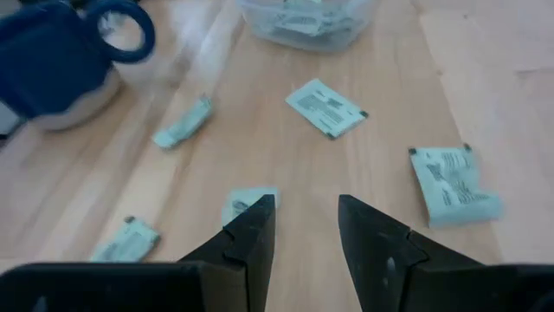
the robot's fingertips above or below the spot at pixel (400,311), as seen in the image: Above.
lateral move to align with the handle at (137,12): 15.1 cm to the left.
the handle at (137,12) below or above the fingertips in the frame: Above.
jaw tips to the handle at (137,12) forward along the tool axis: 21.2 cm.
